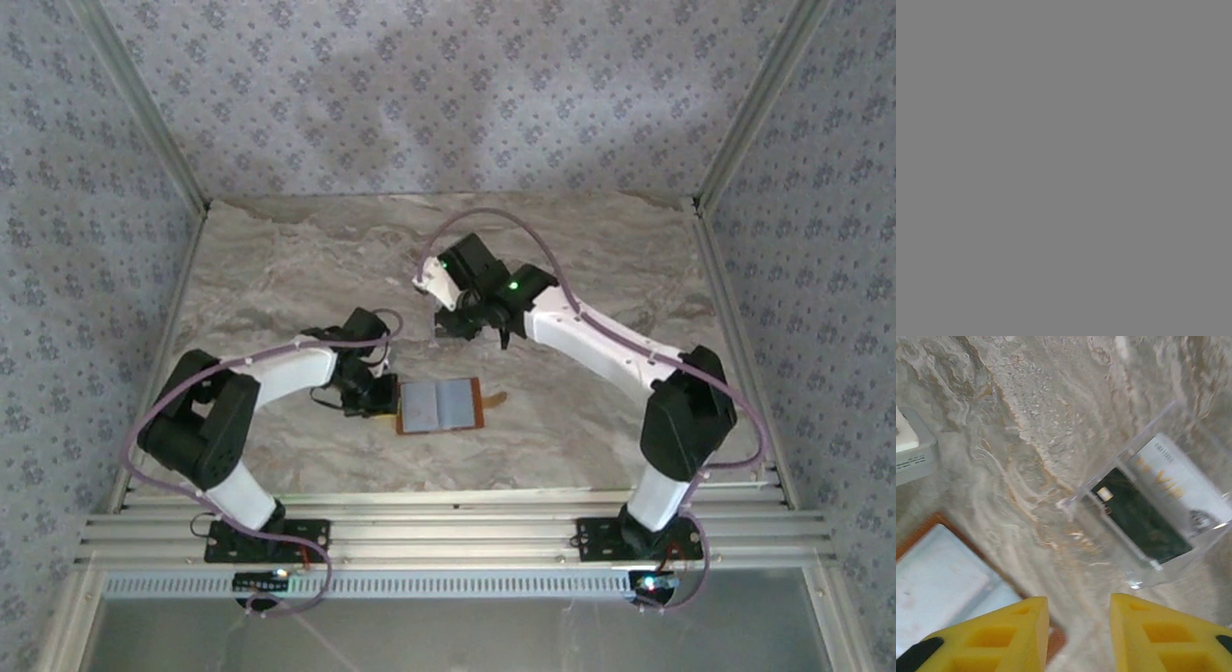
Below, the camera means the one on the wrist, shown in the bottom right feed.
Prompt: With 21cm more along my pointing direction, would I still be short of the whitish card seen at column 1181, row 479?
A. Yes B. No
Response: B. No

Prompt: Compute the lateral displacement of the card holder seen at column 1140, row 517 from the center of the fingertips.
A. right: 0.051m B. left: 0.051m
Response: A. right: 0.051m

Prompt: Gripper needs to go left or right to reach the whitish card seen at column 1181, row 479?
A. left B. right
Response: B. right

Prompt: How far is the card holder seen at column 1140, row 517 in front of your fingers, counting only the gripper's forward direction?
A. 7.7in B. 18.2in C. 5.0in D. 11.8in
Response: C. 5.0in

